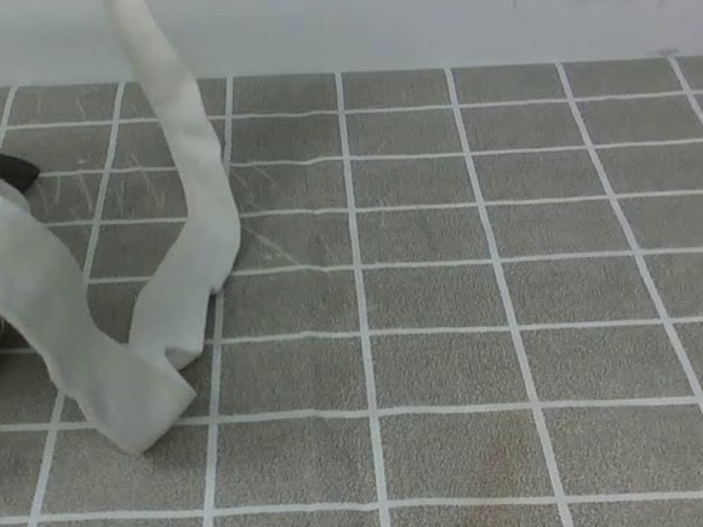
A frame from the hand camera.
Estimate the true distance between pixel 380,243 and pixel 656,239. Measure in cm. Number only. 9.8
Could you estimate how far pixel 380,243 is from the camera? Measure in cm. Number only. 47.0
How far apart, point to point, are pixel 562,163 and pixel 445,334? Measure in cm. Number only. 12.8
What's the depth of pixel 520,160 in this frame? Measure in cm. Number only. 52.4
depth from camera for pixel 562,163
Measure in cm. Number only. 52.3
So how far away from us is pixel 445,334 in this picture? Measure in cm. Number only. 42.4
